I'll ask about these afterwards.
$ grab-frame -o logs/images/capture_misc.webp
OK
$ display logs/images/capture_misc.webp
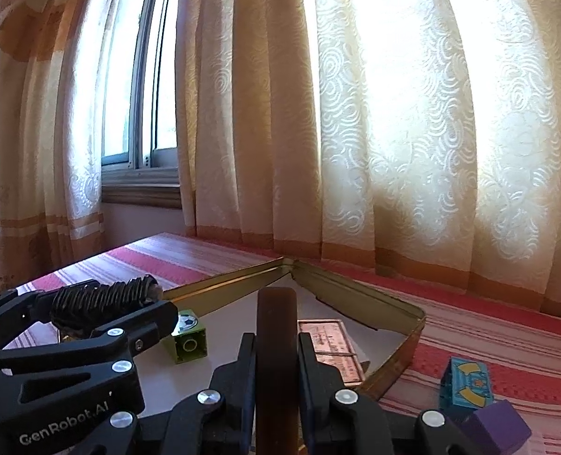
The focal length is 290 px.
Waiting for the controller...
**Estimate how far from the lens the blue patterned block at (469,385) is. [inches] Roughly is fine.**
6

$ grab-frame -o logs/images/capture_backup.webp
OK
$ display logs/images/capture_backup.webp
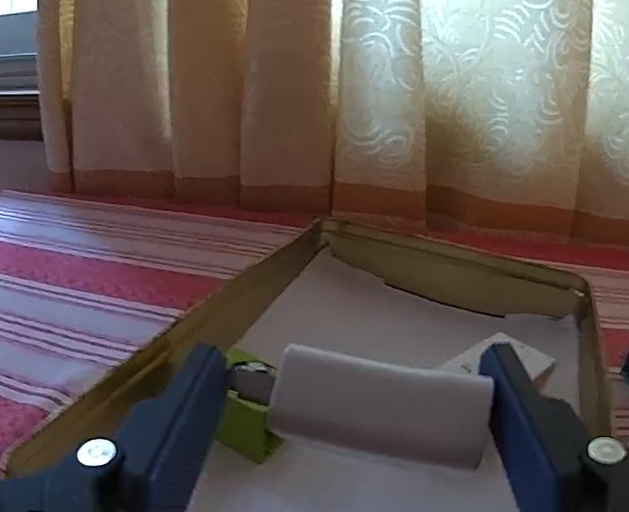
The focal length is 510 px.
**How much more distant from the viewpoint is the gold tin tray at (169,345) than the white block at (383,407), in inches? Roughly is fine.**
5

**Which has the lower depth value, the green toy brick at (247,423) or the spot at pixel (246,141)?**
green toy brick at (247,423)

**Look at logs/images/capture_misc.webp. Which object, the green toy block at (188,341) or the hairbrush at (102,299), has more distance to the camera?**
green toy block

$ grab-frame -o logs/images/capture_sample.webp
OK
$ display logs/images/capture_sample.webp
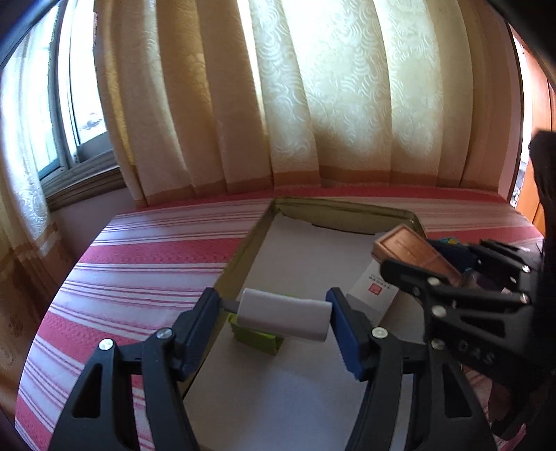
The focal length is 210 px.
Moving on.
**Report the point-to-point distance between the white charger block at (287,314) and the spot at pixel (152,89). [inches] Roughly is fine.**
16

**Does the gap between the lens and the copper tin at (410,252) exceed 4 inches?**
Yes.

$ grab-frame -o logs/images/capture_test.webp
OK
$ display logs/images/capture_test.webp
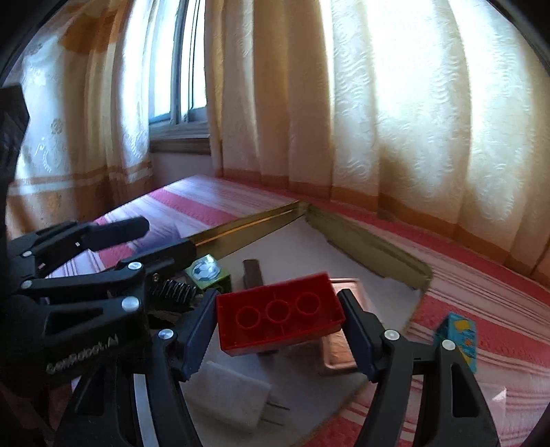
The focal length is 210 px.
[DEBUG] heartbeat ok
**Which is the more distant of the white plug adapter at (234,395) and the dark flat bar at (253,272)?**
dark flat bar

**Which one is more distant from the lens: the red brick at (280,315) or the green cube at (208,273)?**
green cube

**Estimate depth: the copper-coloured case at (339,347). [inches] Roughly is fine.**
4

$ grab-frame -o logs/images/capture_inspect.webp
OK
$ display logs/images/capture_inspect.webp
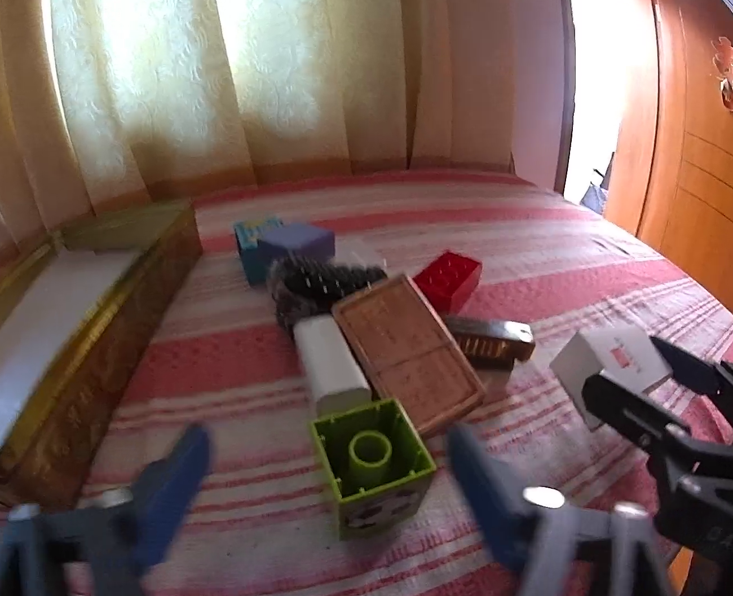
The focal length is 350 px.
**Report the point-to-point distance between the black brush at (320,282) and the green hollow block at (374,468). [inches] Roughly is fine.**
4

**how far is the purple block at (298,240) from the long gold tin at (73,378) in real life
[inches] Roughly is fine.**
6

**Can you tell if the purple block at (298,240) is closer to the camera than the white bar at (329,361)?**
No.

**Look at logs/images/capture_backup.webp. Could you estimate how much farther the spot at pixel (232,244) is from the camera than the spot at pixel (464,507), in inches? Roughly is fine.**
10

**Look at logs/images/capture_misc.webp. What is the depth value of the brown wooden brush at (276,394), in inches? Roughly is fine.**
3

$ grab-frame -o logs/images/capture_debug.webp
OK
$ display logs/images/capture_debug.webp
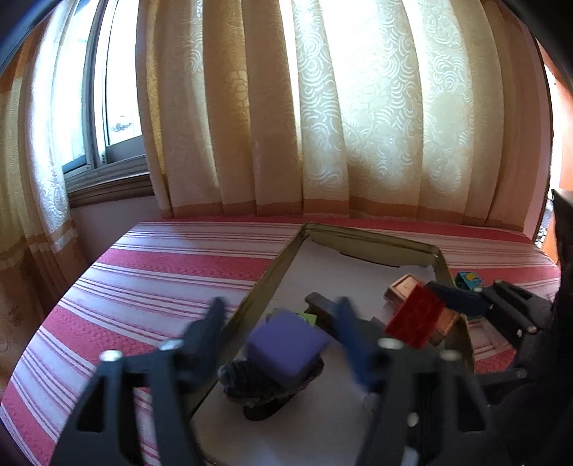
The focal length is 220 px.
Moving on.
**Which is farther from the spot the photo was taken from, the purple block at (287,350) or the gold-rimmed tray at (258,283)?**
gold-rimmed tray

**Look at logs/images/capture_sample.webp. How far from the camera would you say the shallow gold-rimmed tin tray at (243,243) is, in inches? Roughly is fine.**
8

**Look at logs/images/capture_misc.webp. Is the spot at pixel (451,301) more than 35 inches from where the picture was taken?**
No.

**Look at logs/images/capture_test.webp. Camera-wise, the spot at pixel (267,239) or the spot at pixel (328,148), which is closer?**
spot at pixel (267,239)

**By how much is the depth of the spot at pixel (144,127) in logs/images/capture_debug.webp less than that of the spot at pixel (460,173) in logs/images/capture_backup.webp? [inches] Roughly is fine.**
6

